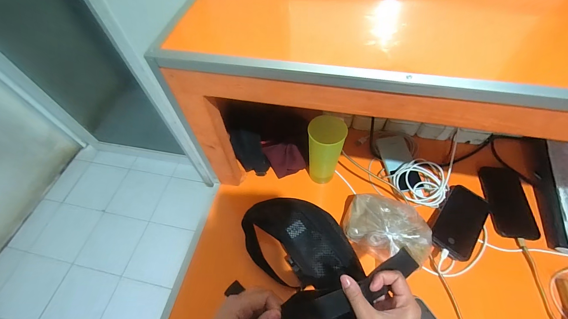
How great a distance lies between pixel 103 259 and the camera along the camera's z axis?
1.511m

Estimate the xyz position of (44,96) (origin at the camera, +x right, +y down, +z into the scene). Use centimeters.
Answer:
(-151.7, -40.0, 165.9)

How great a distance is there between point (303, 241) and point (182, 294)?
264 millimetres

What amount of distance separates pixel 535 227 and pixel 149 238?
168.6cm

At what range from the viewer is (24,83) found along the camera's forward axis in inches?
61.27

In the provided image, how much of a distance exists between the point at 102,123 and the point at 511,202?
2396 millimetres

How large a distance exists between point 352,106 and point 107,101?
2282 millimetres

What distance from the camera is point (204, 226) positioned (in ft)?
1.868

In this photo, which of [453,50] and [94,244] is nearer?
[453,50]

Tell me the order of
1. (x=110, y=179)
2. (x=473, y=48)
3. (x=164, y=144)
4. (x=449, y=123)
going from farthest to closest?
(x=164, y=144), (x=110, y=179), (x=473, y=48), (x=449, y=123)

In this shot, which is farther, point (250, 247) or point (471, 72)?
point (471, 72)

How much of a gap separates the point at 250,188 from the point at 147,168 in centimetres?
148.3

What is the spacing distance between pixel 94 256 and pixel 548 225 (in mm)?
1955

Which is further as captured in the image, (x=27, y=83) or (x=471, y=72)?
(x=27, y=83)

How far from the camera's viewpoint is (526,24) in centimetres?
62.3

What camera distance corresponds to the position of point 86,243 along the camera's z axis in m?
1.563

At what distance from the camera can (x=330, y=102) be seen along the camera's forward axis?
34.5 cm

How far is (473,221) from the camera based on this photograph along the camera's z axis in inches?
21.39

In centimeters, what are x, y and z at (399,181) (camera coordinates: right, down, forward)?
(25.7, 4.9, 58.3)

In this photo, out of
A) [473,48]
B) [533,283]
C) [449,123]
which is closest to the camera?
[449,123]

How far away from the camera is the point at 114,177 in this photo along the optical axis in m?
1.798

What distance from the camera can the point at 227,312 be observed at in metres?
0.286

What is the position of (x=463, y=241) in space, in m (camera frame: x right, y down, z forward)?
(0.347, 0.160, 0.507)
